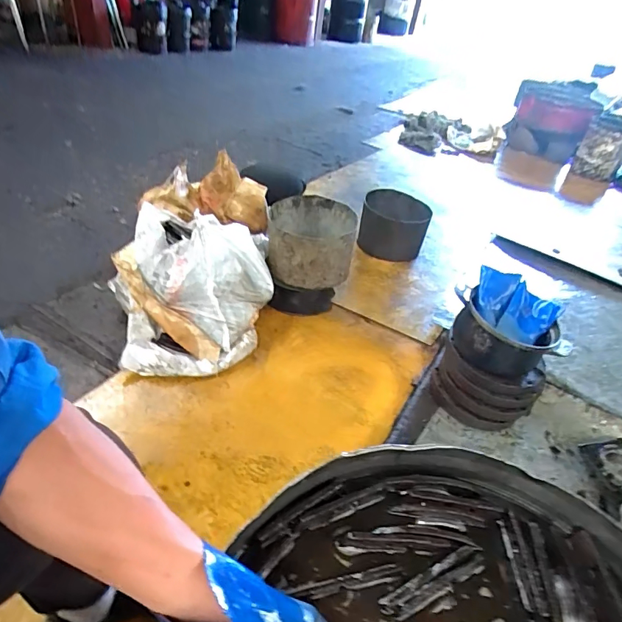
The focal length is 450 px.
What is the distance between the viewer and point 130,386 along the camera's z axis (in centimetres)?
112.3

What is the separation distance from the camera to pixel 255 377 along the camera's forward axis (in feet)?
4.034

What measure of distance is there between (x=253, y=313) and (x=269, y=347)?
0.364 ft

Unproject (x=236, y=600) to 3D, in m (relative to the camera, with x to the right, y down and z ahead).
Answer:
(-0.062, 0.240, 0.349)

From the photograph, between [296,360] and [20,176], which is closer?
[296,360]

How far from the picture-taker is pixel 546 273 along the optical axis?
6.203 ft

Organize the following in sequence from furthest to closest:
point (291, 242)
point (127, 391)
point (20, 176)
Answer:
point (20, 176)
point (291, 242)
point (127, 391)

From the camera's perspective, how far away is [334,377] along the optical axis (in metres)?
1.263

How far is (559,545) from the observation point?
0.549m

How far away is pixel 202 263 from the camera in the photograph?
1194 millimetres

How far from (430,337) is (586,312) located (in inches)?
27.85

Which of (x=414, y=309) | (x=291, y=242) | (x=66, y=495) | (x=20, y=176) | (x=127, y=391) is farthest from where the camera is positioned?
(x=20, y=176)

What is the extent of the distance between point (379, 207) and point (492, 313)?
29.64 inches

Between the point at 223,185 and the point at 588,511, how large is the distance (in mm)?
1162

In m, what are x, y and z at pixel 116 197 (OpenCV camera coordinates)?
(-0.733, -0.420, 1.742)

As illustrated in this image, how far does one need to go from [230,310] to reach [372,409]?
1.566 feet

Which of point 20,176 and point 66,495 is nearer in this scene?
point 66,495

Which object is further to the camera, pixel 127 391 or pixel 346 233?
pixel 346 233

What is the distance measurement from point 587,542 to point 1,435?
0.656 meters

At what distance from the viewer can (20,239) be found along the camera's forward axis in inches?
60.42

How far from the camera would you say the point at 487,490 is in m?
0.611

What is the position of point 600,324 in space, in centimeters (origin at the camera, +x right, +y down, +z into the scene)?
(106.9, 5.4, 166.9)

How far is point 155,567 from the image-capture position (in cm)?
34.6
